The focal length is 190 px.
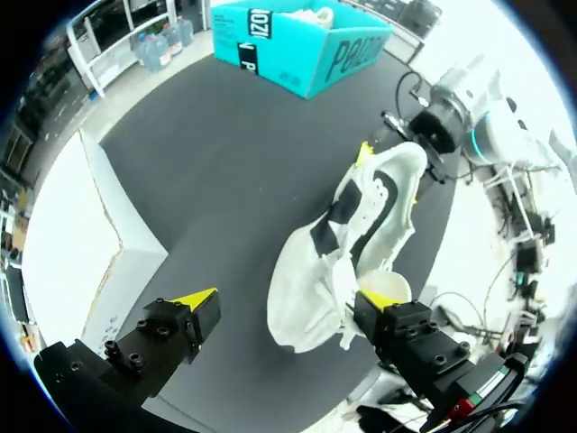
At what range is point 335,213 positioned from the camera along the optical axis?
20.4 cm

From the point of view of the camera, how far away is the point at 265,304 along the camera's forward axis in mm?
230

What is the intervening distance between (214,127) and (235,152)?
68mm

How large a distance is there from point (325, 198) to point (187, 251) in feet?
0.683

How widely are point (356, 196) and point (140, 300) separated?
327 mm

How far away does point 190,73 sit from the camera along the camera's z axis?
29.3cm

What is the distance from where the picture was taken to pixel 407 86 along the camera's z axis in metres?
0.405

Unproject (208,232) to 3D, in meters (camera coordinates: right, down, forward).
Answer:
(-0.107, 0.015, 0.238)

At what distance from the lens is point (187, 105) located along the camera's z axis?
0.274m

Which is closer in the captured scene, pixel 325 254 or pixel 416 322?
pixel 416 322

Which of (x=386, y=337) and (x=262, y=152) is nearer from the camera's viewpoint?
(x=386, y=337)

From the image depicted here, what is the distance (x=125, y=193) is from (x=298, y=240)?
0.288m

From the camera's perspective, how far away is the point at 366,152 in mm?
249

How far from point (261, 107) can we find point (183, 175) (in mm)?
177

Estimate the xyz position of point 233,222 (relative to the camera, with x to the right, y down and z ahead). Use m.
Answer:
(-0.074, 0.001, 0.246)

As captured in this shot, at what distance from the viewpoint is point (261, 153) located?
10.75 inches

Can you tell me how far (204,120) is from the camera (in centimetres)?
27.2

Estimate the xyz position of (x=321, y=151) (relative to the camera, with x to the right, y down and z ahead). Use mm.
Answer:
(52, -113, 289)

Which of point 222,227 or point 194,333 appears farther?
point 222,227

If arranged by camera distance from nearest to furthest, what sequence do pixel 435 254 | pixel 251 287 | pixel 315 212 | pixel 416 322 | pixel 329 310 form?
pixel 416 322
pixel 329 310
pixel 251 287
pixel 315 212
pixel 435 254

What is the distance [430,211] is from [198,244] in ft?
1.357

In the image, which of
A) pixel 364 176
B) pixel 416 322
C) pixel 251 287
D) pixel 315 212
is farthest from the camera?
pixel 315 212

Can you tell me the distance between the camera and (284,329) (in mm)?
183
